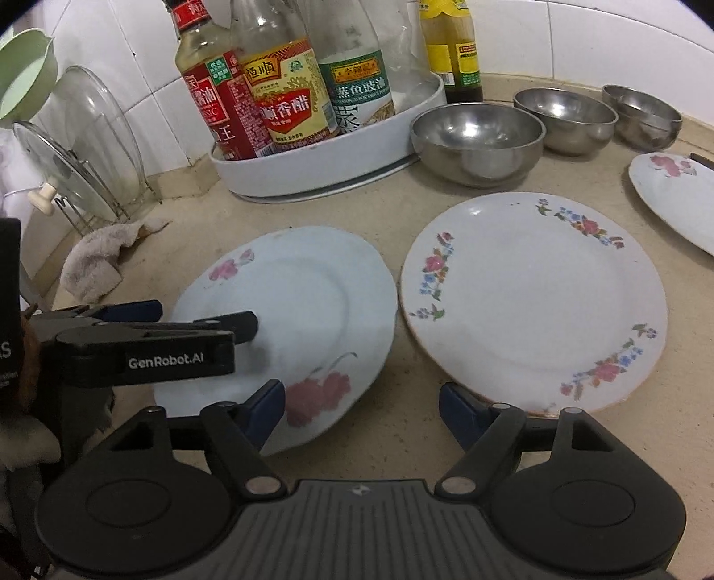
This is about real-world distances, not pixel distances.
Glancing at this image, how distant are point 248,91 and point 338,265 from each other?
0.194 m

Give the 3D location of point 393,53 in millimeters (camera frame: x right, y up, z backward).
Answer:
(37, 279, -283)

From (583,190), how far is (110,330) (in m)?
0.358

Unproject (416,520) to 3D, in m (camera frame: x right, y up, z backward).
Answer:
(0.010, -0.035, -0.047)

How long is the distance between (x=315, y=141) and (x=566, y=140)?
0.784ft

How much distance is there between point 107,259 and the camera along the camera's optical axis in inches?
13.25

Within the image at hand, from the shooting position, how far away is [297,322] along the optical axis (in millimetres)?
208

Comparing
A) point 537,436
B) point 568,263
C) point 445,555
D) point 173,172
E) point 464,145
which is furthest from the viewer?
point 173,172

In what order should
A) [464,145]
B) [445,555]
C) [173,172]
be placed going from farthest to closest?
1. [173,172]
2. [464,145]
3. [445,555]

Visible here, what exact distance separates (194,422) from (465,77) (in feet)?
1.481

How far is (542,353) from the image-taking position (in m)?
0.152

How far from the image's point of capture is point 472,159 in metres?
0.216

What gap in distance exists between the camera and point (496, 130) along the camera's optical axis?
0.847 feet

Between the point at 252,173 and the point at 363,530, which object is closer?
the point at 363,530

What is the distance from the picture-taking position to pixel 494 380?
0.481ft

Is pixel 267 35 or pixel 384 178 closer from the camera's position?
pixel 267 35

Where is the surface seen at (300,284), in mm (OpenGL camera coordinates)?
(-41, 18, -229)

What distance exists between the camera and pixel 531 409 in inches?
5.15

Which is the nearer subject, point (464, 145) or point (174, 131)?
point (464, 145)

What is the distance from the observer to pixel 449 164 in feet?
0.760

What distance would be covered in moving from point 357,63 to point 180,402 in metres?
0.298

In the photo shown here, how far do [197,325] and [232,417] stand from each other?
3.36 inches

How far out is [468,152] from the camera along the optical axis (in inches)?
8.32
